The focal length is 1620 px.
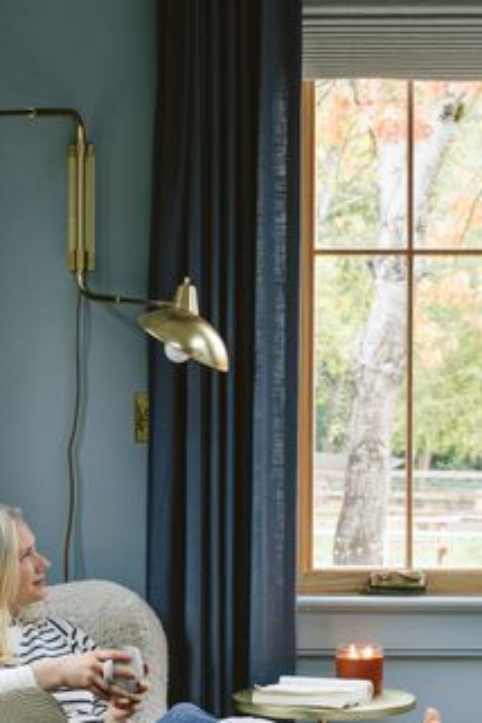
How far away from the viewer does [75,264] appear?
383 centimetres

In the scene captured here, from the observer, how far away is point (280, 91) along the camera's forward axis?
376 cm

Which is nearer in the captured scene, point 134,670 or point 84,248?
point 134,670

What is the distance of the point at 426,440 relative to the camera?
3.98 metres

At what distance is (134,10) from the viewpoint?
3895 millimetres

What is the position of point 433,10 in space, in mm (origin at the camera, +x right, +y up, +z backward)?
(453, 825, -3895)

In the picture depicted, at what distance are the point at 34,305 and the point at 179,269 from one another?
0.37 meters

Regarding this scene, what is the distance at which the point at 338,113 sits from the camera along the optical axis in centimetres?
402

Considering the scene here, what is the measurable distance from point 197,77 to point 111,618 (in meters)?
1.25

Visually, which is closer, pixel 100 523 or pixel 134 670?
pixel 134 670

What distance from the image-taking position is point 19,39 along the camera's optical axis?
3.89 metres

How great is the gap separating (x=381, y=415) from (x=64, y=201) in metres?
0.93

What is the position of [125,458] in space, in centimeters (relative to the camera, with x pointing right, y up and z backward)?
(-27, -23, -383)

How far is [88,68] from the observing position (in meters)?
3.89

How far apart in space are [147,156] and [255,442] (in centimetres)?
74

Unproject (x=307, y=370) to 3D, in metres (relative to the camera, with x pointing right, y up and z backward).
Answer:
(0.16, -0.02, -3.99)

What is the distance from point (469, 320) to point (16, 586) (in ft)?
4.44

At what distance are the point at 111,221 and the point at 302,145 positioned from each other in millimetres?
524

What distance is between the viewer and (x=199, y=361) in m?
3.45

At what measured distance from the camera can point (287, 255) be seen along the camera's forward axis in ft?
12.3

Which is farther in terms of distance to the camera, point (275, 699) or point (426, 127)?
point (426, 127)
